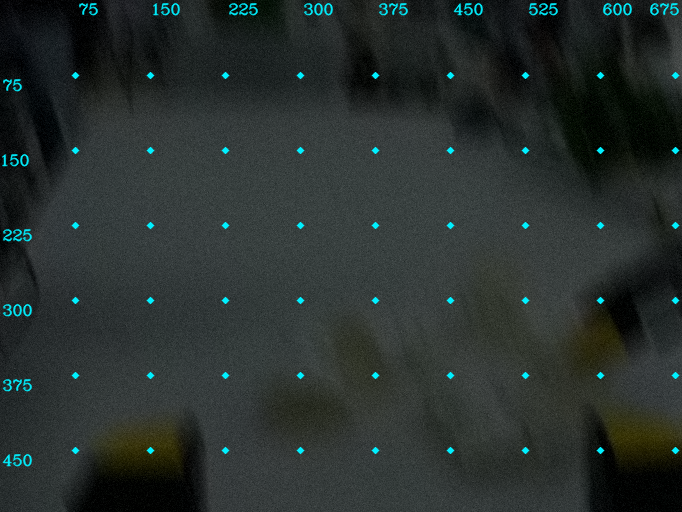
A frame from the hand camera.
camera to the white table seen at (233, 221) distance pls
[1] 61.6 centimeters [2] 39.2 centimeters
1

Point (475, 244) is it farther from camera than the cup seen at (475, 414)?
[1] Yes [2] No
1

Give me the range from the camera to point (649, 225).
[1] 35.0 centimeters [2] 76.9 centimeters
2

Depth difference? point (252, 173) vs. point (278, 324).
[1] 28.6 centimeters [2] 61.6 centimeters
1

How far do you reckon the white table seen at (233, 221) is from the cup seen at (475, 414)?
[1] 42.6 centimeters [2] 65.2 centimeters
1

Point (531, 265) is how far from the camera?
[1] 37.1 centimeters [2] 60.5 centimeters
2

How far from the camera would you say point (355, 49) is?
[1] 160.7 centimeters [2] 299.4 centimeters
2

